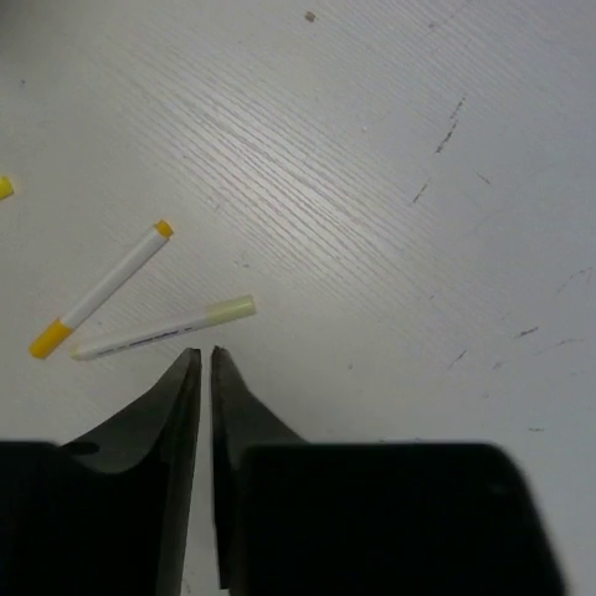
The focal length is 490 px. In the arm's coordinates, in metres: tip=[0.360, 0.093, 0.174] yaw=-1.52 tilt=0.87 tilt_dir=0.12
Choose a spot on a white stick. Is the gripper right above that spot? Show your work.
White stick: pixel (220, 313)
Where the gripper would land: (237, 325)
Error right in the picture ≈ -0.011 m
Error up in the picture ≈ 0.008 m
Picture right, in the arm's axes = (cos(yaw), sin(yaw)) = (cos(-1.52), sin(-1.52)) = (0.051, -0.999)
Picture up, in the arm's axes = (-sin(yaw), cos(yaw)) = (0.999, 0.051)
Move = error right × picture right + error up × picture up = -0.011 × (0.051, -0.999) + 0.008 × (0.999, 0.051) = (0.007, 0.011) m
New position = tip + move = (0.360, 0.093) + (0.007, 0.011) = (0.367, 0.104) m
Length of the move = √(0.007² + 0.011²) = 0.013 m
Lined up (within 0.02 m)? 0.013 < 0.02, so yes
